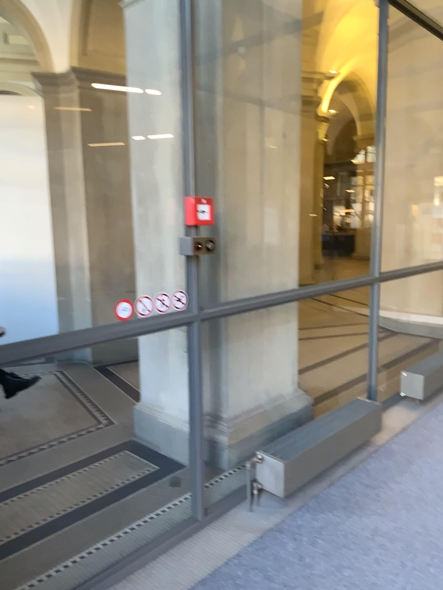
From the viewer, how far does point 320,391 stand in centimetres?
446

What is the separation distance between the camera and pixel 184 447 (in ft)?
10.6

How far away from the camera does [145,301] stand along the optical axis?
2.35 meters

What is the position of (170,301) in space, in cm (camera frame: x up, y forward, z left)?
(-7, 237, 24)

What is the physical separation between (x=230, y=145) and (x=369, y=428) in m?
2.21

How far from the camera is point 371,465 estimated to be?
317 centimetres

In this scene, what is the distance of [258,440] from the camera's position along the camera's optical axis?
3.45m

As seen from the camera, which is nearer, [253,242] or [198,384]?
[198,384]

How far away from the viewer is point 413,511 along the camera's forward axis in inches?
105

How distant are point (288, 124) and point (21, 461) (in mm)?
3010

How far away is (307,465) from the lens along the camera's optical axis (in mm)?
2885

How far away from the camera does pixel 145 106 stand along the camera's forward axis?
3203 millimetres

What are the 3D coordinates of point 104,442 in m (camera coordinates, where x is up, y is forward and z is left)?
(-1.14, 3.62, 0.86)

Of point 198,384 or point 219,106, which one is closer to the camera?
point 198,384

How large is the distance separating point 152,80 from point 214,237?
1095mm

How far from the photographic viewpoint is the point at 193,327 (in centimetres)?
247

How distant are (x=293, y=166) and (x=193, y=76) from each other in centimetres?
149

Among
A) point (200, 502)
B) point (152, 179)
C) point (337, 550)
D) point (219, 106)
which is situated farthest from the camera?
point (152, 179)

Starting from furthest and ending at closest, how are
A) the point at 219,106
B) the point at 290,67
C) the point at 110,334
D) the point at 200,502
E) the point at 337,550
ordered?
1. the point at 290,67
2. the point at 219,106
3. the point at 200,502
4. the point at 337,550
5. the point at 110,334

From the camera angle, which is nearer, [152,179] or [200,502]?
[200,502]

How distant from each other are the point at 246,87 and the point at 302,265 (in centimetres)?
149

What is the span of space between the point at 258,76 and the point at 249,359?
1.94m

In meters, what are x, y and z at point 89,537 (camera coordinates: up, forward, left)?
(-1.28, 2.52, 0.67)
